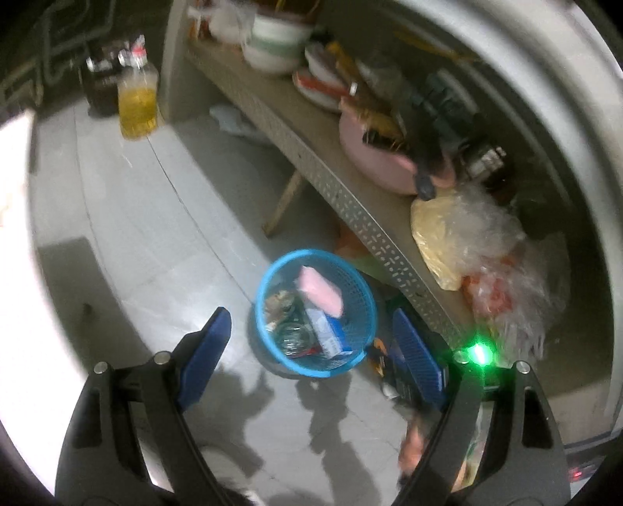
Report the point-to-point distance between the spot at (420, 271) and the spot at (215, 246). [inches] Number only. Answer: 20.4
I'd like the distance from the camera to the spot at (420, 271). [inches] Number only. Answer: 14.8
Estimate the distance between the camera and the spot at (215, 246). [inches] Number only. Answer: 24.7
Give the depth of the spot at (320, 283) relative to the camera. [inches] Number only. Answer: 18.9
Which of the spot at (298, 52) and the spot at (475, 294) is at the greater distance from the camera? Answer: spot at (298, 52)
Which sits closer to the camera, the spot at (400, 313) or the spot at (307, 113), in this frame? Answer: spot at (400, 313)
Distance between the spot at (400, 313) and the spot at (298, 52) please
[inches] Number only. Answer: 23.6
